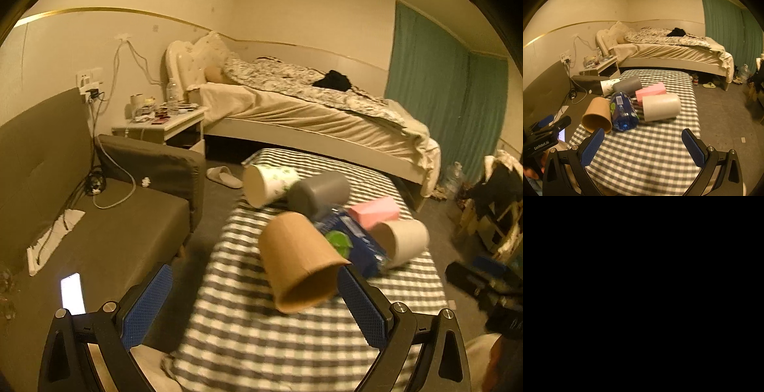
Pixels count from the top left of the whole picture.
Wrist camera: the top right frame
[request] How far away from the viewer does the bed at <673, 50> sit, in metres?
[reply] 1.015 m.
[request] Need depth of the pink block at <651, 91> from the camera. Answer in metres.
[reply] 0.283 m.
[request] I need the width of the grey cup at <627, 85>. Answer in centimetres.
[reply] 6.7 cm.
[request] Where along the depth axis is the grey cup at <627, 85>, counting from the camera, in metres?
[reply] 0.322 m.
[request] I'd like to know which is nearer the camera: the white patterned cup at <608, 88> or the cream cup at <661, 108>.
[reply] The cream cup.
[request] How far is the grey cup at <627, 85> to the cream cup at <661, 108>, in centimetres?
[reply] 15.7 cm.
